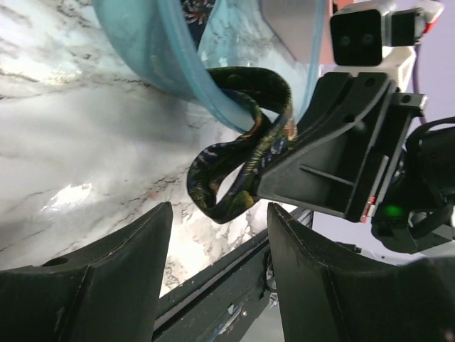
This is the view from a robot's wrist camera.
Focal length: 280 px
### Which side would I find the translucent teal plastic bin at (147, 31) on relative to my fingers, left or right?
Left.

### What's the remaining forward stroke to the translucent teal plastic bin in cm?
11.0 centimetres.

